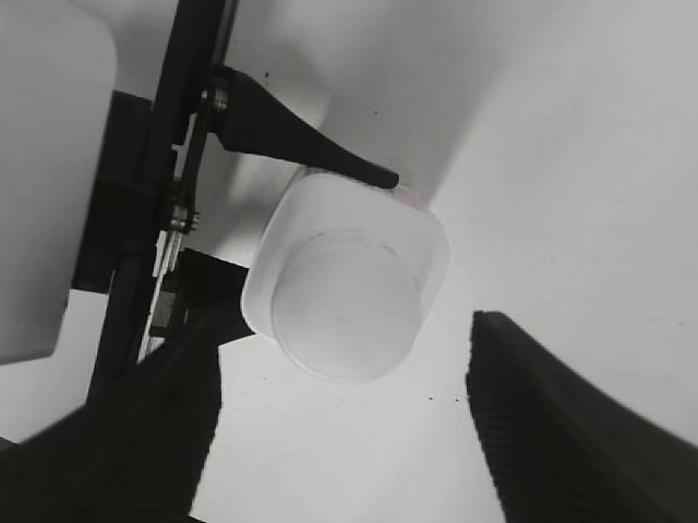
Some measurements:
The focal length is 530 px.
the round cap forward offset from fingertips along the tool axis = 1.6 centimetres.
